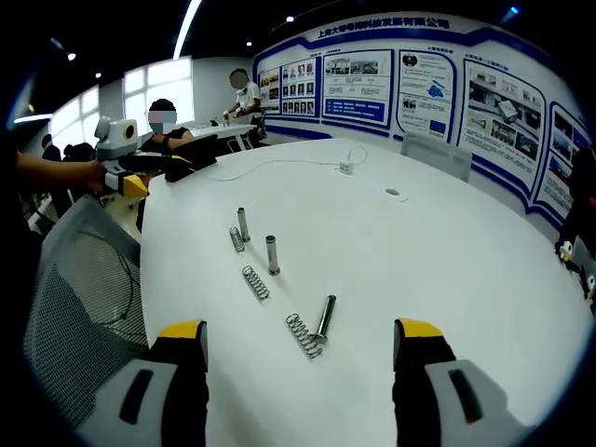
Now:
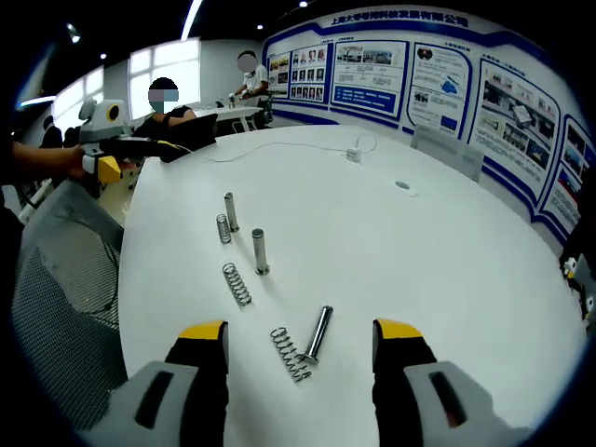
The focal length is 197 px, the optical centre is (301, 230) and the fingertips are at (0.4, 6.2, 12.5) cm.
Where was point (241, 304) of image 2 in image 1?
[260, 299]
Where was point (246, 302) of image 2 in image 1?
[264, 296]
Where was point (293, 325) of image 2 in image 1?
[304, 312]
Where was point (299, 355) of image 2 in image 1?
[311, 335]
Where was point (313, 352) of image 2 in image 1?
[322, 331]
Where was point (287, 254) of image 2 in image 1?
[294, 257]
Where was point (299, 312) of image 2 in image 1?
[308, 302]
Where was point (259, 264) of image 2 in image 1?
[272, 266]
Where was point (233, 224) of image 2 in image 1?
[245, 235]
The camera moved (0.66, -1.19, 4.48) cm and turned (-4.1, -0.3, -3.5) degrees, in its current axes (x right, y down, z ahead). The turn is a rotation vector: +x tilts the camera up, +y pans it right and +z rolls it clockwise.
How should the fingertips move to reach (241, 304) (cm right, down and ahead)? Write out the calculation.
In image 1: (260, 299)
Lens distortion: too large to triangulate
Depth by eye ≈ 18.4 cm
Right of the camera ≈ -6.1 cm
Down from the camera ≈ 7.6 cm
Offset = (right, down, depth) - fingertips = (-6.1, 7.6, 18.4) - (0.4, 6.2, 12.5) = (-6.5, 1.4, 5.9) cm
Between the fingers? no
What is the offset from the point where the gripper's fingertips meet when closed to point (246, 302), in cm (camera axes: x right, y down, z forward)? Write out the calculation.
In image 1: (264, 296)
Lens distortion: small
Corrected for the turn = (264, 296) rotated by (4.1, 0.3, 3.5) degrees = (262, 278)
Disparity in y = 278 - 302 = -24 px
Pixels from centre = 278 - 230 = 48 px
Depth = (focal length * move down - pixels from centre * move ahead) / disparity = (197 * (-1.19) - 48 * 4.48) / (-24) = (-234.43 - 215.04) / (-24) = -449.47 / (-24) = 18.7 cm
Right of the camera ≈ -5.7 cm
Down from the camera ≈ 7.4 cm
Offset = (right, down, depth) - fingertips = (-5.7, 7.4, 18.7) - (0.4, 6.2, 12.5) = (-6.1, 1.2, 6.2) cm
Between the fingers? no
